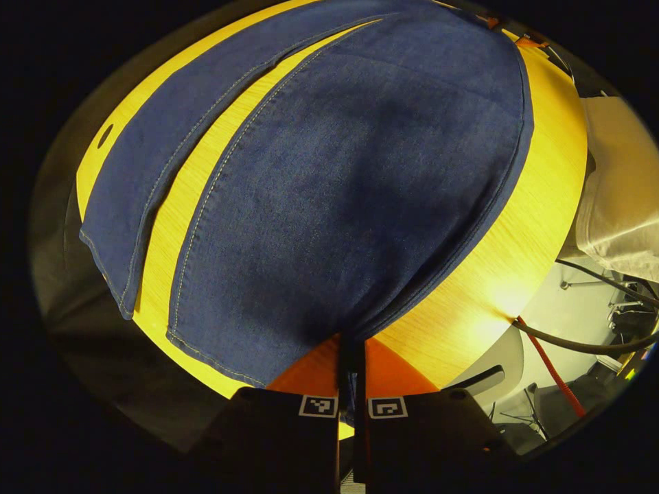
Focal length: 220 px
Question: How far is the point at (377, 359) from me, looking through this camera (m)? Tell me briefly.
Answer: Depth: 0.092 meters.

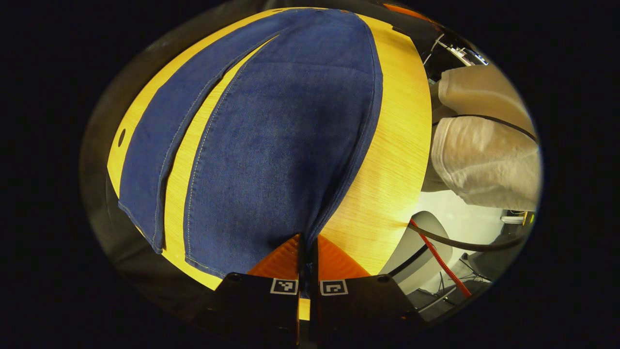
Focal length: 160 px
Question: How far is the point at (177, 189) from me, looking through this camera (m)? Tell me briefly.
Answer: Depth: 0.128 meters.

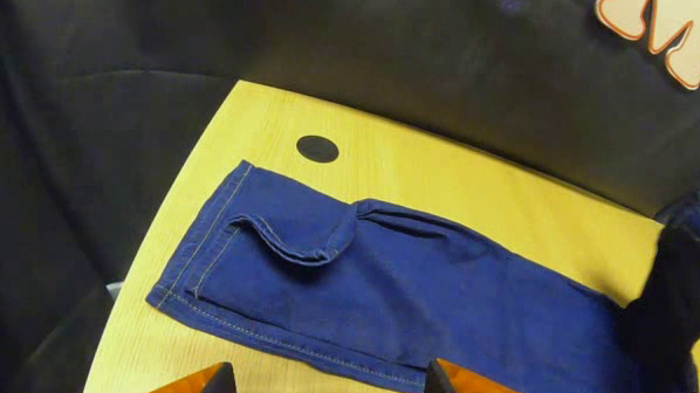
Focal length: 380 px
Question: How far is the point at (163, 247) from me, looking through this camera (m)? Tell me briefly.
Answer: Depth: 0.297 meters.

